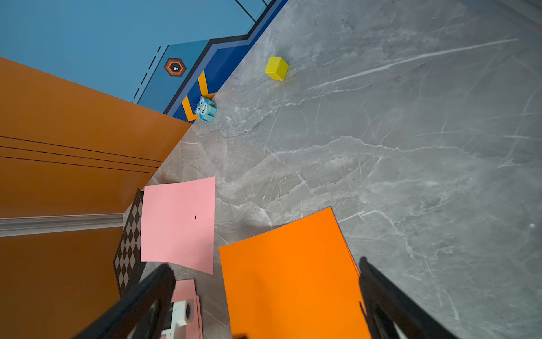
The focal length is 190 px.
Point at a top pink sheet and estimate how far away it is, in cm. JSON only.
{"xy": [177, 214], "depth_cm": 55.9}
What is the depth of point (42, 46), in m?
0.33
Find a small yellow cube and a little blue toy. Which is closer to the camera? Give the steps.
Small yellow cube: pixel (277, 66), depth ~ 35.5 cm
Little blue toy: pixel (206, 110), depth ~ 50.3 cm
Depths: 35.5 < 50.3
Closer to the camera: small yellow cube
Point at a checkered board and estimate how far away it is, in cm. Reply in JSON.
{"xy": [128, 266], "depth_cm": 63.6}
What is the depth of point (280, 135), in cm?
36.6
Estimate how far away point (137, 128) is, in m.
0.54
